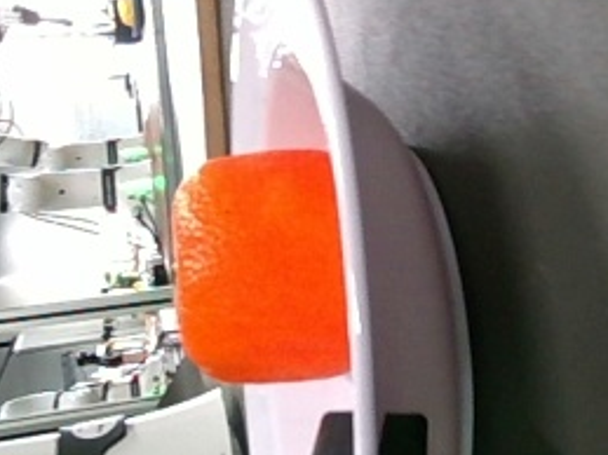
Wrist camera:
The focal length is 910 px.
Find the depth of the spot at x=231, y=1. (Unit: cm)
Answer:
58.6
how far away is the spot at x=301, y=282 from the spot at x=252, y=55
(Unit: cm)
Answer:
8.7
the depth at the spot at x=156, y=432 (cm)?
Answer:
80.5
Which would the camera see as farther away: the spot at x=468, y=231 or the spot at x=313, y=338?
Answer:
spot at x=313, y=338
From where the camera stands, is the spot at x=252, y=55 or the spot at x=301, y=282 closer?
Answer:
spot at x=301, y=282
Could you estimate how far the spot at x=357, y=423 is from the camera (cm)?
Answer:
14.4
